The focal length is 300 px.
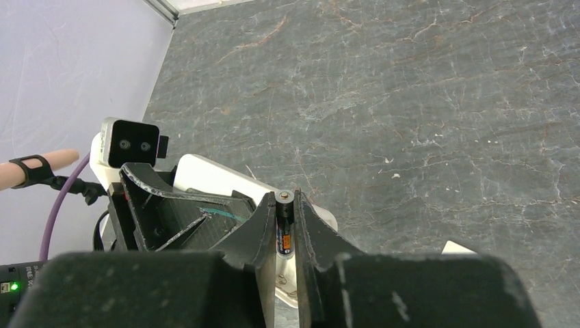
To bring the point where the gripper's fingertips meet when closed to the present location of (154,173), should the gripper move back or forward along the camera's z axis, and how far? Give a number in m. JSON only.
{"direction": "forward", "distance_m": 0.076}

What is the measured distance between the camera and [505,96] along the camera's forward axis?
0.372 metres

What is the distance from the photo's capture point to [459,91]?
0.399 m

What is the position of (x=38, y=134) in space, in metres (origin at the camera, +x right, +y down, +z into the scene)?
(-0.517, -0.062, 0.605)

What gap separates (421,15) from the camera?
0.455 meters

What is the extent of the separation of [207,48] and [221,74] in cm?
9.9

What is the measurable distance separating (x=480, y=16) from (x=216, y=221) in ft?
1.520

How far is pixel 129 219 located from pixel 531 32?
507 mm

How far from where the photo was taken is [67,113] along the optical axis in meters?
0.643

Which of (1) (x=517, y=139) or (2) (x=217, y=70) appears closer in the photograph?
(1) (x=517, y=139)

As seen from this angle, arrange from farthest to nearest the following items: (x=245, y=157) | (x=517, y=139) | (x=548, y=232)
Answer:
(x=245, y=157)
(x=517, y=139)
(x=548, y=232)

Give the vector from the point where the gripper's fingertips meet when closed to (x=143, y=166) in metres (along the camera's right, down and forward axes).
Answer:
(-0.112, -0.016, 0.080)

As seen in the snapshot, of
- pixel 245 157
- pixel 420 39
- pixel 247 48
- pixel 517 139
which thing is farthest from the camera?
pixel 247 48

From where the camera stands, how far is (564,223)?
31.3 centimetres

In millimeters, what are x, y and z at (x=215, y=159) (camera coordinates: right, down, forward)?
(-139, -9, 566)

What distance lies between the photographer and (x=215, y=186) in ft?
0.637

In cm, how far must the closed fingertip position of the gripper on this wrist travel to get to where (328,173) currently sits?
30.9

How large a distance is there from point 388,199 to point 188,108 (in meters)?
0.463

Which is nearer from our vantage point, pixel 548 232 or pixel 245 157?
pixel 548 232

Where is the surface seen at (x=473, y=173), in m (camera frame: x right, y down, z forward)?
(0.229, 0.012, 0.363)

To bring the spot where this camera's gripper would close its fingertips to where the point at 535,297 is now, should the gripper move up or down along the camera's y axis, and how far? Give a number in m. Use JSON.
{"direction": "down", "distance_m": 0.122}

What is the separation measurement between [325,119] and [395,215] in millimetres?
187

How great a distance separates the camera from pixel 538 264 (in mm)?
313

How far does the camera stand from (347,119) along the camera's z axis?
18.24 inches

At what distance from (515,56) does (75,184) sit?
0.666 metres

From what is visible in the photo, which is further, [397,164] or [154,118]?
[154,118]

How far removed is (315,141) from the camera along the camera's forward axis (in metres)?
0.478
